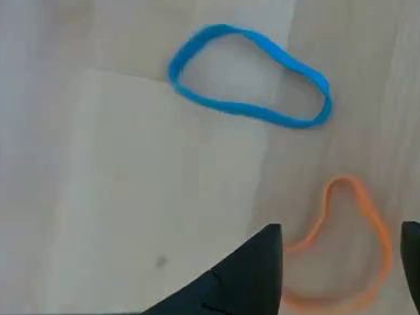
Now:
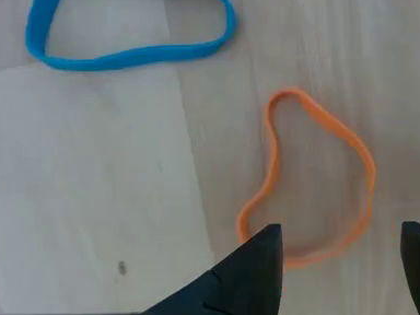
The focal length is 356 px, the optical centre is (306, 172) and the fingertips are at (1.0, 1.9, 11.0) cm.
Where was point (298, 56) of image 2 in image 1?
[365, 155]
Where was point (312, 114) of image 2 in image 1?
[359, 202]
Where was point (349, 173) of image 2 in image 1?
[370, 254]
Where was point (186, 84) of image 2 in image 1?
[272, 145]
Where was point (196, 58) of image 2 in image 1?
[286, 126]
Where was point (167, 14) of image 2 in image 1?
[279, 89]
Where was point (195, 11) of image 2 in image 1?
[301, 93]
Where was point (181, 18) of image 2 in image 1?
[288, 94]
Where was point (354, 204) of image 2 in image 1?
[366, 279]
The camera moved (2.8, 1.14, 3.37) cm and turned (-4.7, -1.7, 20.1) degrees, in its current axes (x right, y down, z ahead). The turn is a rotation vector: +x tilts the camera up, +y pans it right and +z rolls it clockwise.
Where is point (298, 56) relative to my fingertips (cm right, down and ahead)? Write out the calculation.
Same point in image 1: (365, 155)
Lens distortion: small
With the camera's turn undone = (365, 155) rotated by (4.7, 1.7, -20.1) degrees = (362, 105)
Shift in x = 362 - 298 = 64 px
Pixels from centre = 362 - 306 = 56 px
Depth = (focal length * move right - pixels from centre * move ahead) / shift = (356 * 2.8 - 56 * 3.37) / 64 = (996.8 - 188.72) / 64 = 808.08 / 64 = 12.6 cm
Right of the camera = (x - centre x) * depth / focal length = (298 - 306) * 12.6 / 356 = -0.3 cm
Down from the camera = (y - centre y) * depth / focal length = (56 - 172) * 12.6 / 356 = -4.1 cm
Offset = (right, down, depth) - fingertips = (-0.3, -4.1, 12.6) - (1.0, 1.9, 11.0) = (-1.3, -6.0, 1.6) cm
Between the fingers? no
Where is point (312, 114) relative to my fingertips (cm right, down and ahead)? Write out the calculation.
Same point in image 1: (359, 202)
Lens distortion: small
With the camera's turn undone = (359, 202) rotated by (4.7, 1.7, -20.1) degrees = (372, 151)
Shift in x = 372 - 312 = 60 px
Pixels from centre = 372 - 306 = 66 px
Depth = (focal length * move right - pixels from centre * move ahead) / shift = (356 * 2.8 - 66 * 3.37) / 60 = (996.8 - 222.42) / 60 = 774.38 / 60 = 12.9 cm
Right of the camera = (x - centre x) * depth / focal length = (312 - 306) * 12.9 / 356 = 0.2 cm
Down from the camera = (y - centre y) * depth / focal length = (114 - 172) * 12.9 / 356 = -2.1 cm
Offset = (right, down, depth) - fingertips = (0.2, -2.1, 12.9) - (1.0, 1.9, 11.0) = (-0.8, -4.0, 1.9) cm
Between the fingers? no
